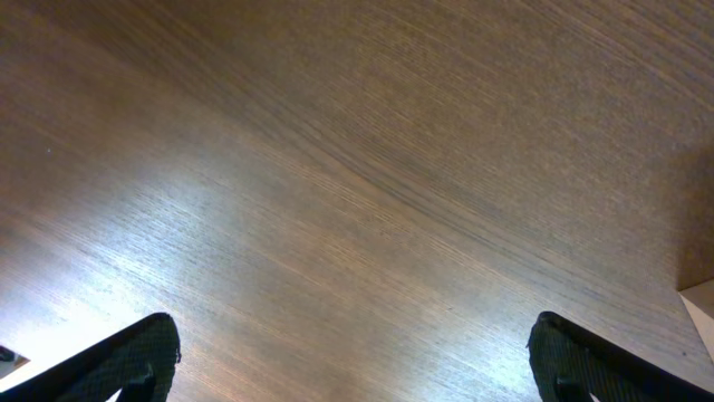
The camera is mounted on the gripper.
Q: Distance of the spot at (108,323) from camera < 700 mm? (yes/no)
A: Yes
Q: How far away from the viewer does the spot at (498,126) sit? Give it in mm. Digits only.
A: 272
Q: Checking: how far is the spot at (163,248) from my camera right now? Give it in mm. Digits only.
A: 350
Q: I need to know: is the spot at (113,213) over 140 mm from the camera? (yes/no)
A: Yes
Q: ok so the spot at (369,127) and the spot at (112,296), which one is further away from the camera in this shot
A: spot at (112,296)
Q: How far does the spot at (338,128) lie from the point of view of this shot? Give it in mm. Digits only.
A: 290
